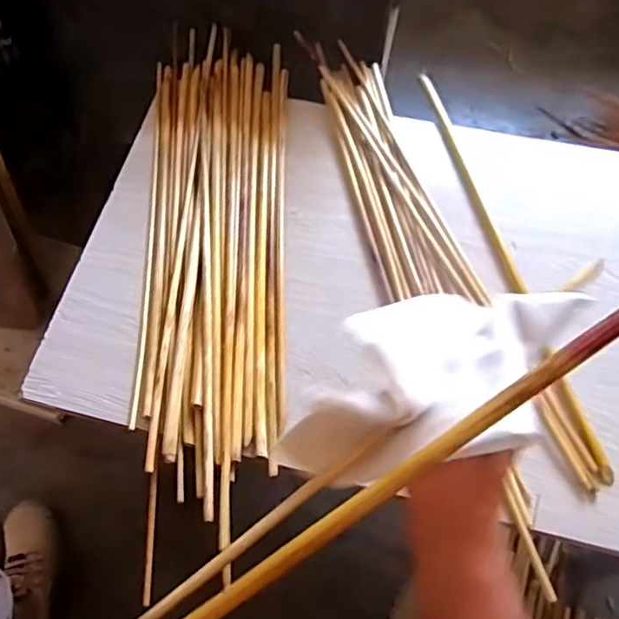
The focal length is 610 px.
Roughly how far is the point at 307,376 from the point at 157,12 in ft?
1.714

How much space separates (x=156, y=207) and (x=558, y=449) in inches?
18.55

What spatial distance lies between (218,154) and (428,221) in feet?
0.799

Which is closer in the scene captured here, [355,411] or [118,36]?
[355,411]

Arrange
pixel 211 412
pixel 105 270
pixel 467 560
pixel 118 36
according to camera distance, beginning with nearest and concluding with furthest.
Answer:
pixel 467 560
pixel 211 412
pixel 105 270
pixel 118 36

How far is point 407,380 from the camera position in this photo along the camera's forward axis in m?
0.353

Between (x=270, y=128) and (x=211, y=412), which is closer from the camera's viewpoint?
(x=211, y=412)

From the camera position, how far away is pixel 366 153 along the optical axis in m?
0.718

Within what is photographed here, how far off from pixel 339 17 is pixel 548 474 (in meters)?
0.557

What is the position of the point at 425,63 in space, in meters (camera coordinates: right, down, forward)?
(0.207, -0.443, 1.194)

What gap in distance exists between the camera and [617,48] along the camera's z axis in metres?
1.189

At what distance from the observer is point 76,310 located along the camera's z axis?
2.009 ft

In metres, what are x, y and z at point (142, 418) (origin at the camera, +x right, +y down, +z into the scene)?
(-0.157, 0.102, 0.551)

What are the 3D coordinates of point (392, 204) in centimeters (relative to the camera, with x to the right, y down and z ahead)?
(8.8, -11.1, 68.7)

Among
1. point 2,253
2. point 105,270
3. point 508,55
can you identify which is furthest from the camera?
point 508,55

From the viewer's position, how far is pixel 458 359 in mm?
365

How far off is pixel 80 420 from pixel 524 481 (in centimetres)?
61.7

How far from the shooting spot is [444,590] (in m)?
0.327

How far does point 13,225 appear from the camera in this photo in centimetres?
78.2

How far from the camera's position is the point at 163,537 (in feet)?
1.661

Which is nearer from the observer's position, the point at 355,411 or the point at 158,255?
the point at 355,411

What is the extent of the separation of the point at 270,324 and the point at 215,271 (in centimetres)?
7.9

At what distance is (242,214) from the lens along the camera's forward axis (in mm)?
665
